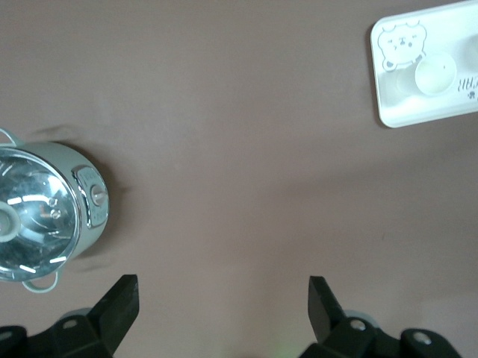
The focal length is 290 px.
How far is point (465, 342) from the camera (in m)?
0.72
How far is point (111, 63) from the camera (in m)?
0.59
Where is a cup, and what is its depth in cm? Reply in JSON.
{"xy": [437, 75], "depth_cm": 52.8}
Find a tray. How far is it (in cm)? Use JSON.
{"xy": [395, 112], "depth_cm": 61.5}
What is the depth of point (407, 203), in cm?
65.6
